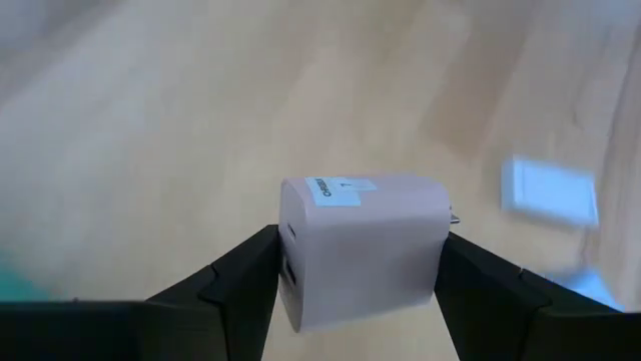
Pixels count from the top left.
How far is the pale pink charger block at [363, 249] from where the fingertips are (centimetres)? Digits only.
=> 2.6
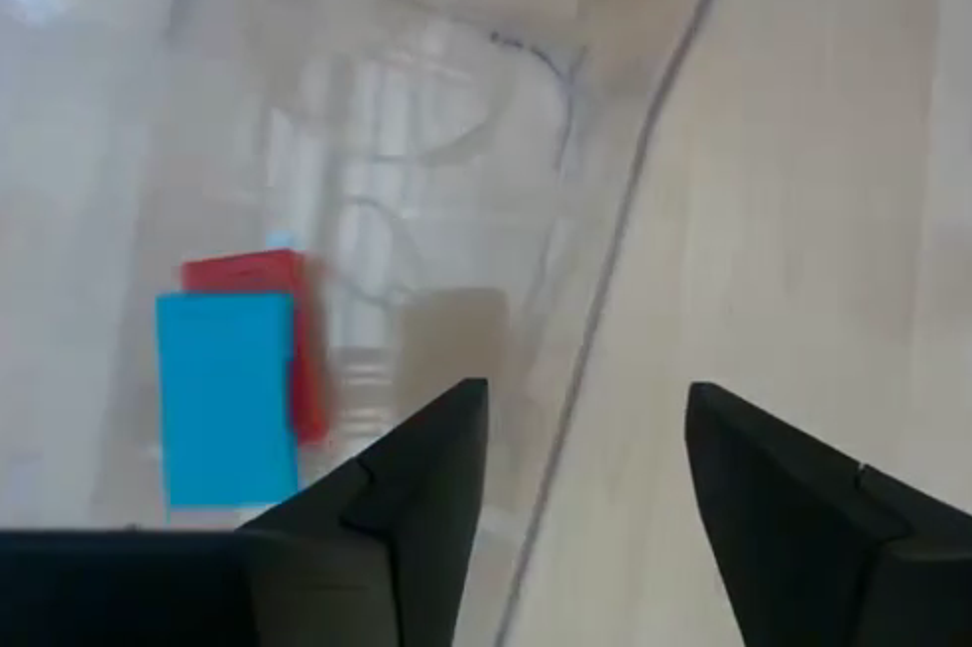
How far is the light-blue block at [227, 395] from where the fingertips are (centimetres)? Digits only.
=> 11.7
